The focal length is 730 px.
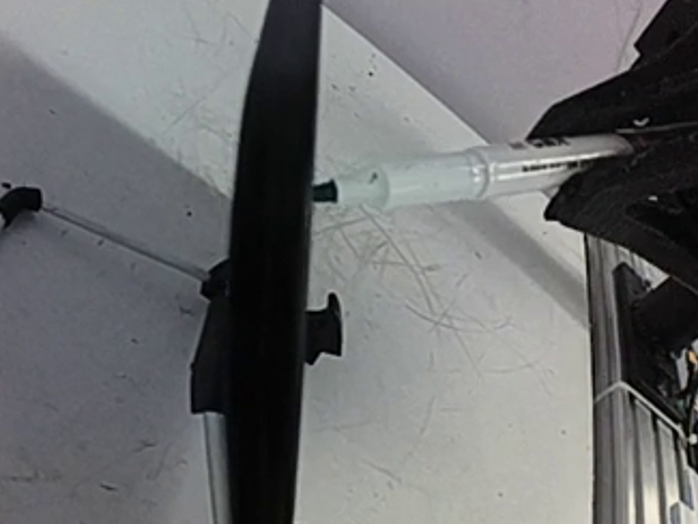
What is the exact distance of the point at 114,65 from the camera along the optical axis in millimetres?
422

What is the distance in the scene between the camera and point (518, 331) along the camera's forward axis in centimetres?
52.7

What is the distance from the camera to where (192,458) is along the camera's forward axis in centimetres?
28.1

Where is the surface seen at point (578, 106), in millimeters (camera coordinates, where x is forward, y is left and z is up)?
(148, -49, 32)

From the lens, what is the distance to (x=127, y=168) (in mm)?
368

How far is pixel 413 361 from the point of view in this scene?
1.381 ft

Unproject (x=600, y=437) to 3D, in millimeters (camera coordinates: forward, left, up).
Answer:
(500, -182, -127)

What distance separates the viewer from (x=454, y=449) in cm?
39.2

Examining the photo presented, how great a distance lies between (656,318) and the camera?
0.616m

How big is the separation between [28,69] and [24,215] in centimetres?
11.2

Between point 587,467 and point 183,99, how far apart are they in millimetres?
359

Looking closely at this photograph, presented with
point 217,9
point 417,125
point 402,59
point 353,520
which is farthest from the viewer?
point 402,59

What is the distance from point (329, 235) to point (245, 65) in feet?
0.536

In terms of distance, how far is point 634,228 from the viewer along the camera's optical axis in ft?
0.533

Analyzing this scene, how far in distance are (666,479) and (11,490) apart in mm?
452

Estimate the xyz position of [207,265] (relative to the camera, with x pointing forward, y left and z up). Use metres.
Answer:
(0.361, 0.071, -0.002)

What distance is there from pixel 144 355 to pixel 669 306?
1.579 feet

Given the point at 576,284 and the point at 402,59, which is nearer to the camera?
the point at 576,284

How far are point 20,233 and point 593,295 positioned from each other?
524 mm

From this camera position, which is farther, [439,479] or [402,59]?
[402,59]

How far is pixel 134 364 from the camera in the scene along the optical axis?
0.962 ft

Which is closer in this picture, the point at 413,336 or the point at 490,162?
the point at 490,162

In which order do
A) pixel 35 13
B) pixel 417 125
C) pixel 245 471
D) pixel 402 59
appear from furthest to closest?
pixel 402 59 > pixel 417 125 > pixel 35 13 > pixel 245 471
